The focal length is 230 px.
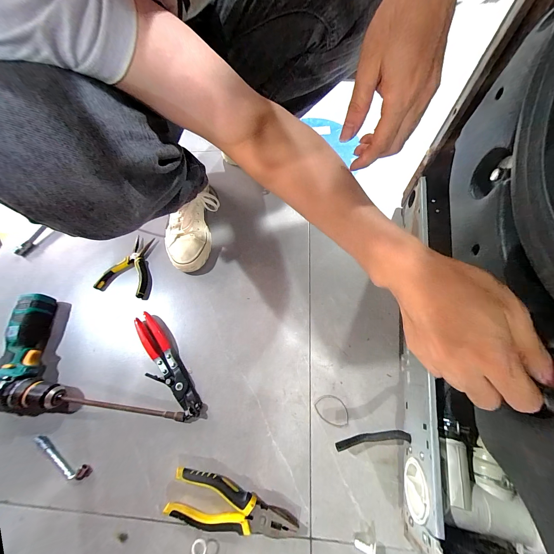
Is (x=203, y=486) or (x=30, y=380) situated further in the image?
(x=30, y=380)

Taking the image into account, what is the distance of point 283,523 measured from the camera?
311 mm

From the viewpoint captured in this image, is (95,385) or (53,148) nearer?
(53,148)

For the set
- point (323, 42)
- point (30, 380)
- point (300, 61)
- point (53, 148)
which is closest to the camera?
point (53, 148)

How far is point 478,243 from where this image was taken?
244 mm

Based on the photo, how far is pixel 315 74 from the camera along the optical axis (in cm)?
33.9

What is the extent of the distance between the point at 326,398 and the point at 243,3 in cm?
58.3

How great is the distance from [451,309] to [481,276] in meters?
0.03

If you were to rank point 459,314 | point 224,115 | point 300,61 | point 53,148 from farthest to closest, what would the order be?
point 300,61 → point 224,115 → point 459,314 → point 53,148

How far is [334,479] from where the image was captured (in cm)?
34.0

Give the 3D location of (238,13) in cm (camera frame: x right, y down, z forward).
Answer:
(-5.2, -35.5, 31.4)

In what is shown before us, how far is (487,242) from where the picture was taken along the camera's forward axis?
0.770 feet

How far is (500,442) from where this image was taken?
0.19 metres

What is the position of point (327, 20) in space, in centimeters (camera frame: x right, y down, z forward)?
(6.0, -30.5, 27.7)

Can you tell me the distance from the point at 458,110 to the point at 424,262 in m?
0.31

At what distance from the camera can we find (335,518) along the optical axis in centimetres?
32.1

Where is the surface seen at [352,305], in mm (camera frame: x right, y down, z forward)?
(146, 54, 450)

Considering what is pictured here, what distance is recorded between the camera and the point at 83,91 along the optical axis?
15.1cm

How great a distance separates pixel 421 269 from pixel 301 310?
0.29 metres

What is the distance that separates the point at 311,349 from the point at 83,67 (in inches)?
16.82

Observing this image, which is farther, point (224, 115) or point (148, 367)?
point (148, 367)

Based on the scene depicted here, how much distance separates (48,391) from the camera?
1.174 ft

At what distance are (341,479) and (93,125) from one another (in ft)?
1.59
